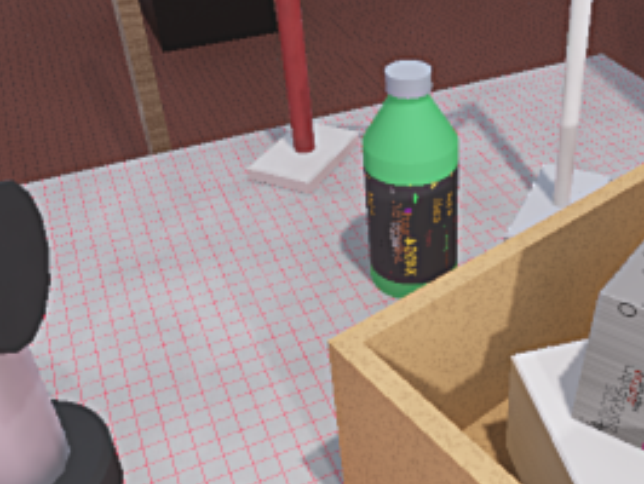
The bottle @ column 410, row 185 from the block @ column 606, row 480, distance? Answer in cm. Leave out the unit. 23.6
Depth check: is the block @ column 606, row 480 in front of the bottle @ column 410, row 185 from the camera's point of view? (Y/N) Y
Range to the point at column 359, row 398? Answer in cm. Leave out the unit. 38.5
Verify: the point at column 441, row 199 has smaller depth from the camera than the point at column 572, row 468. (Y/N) N
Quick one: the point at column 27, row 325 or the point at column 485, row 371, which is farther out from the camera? point at column 485, row 371
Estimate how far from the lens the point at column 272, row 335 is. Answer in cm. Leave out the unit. 57.3
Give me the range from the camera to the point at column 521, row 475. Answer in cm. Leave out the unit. 44.4
